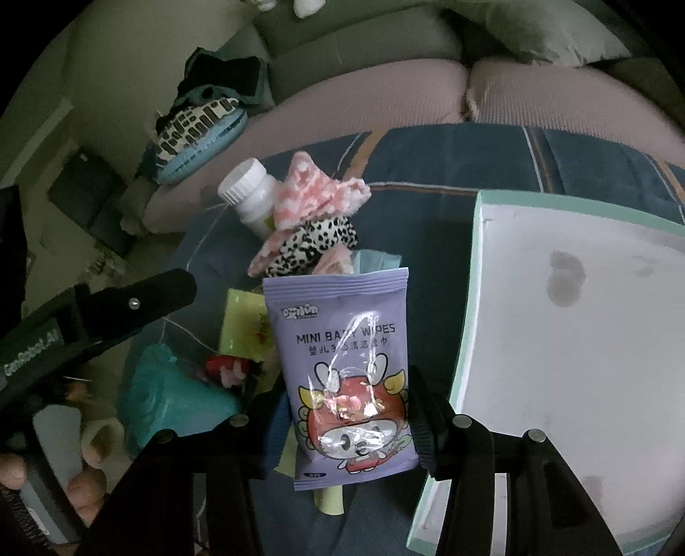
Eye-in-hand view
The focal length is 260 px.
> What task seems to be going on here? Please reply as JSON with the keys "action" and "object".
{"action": "holding or moving with a gripper", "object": "purple packet of wipes"}
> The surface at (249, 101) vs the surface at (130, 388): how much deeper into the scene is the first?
approx. 62.1 cm
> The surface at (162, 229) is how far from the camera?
approx. 100.3 cm
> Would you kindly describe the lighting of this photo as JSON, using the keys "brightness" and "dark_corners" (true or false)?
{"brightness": "dim", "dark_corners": true}
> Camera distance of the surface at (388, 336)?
approx. 10.5 cm
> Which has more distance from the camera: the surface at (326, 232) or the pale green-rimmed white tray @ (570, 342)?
the surface at (326, 232)
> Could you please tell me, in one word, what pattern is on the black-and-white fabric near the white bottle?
Spotted
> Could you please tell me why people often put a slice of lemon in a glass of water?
To add flavour
